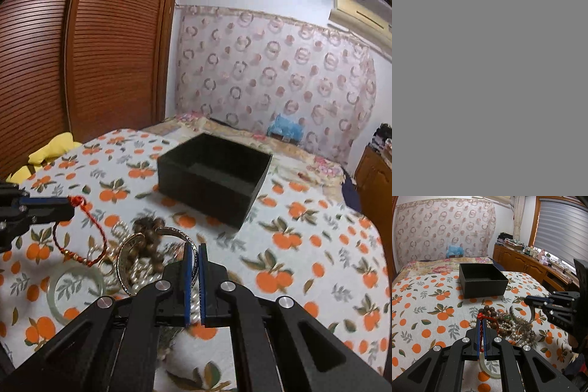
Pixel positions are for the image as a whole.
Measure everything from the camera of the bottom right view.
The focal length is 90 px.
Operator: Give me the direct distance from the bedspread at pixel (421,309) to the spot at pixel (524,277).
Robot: around 47.1cm
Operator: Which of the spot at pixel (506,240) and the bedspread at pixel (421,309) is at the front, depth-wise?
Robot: the bedspread at pixel (421,309)
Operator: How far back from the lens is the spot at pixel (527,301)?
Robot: around 18.4cm
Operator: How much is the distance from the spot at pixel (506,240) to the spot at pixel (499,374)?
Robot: around 209.9cm
